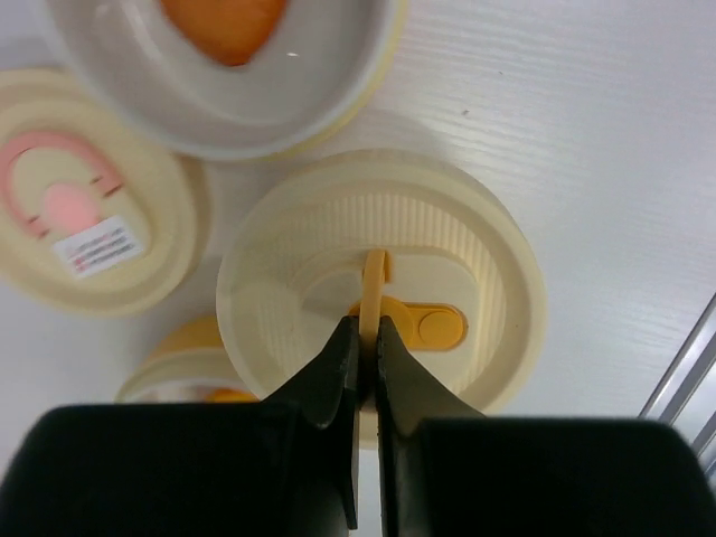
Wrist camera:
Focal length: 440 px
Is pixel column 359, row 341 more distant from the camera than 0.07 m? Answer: Yes.
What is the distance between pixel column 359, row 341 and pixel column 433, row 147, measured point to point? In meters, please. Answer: 0.116 m.
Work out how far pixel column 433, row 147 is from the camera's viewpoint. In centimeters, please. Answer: 19.9 cm.
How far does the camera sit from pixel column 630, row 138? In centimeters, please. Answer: 19.7 cm.
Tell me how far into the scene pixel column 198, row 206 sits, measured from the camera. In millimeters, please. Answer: 200 mm.
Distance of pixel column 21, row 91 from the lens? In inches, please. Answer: 6.8 in.
